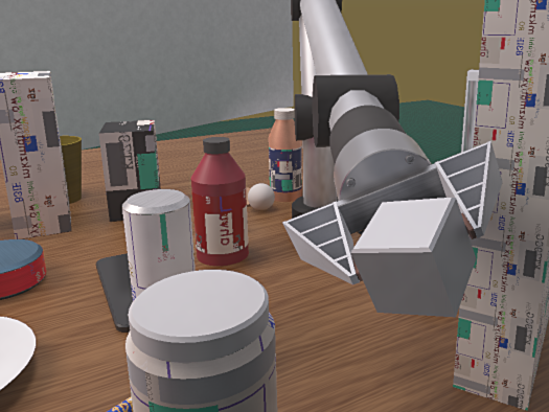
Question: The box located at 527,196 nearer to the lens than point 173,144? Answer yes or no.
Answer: Yes.

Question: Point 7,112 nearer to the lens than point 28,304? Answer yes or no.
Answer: No.

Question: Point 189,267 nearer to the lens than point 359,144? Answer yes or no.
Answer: No.

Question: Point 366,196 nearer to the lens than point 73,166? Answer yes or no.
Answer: Yes.

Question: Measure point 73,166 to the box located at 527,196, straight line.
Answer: 684 mm.

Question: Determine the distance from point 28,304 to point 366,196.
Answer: 419 mm.

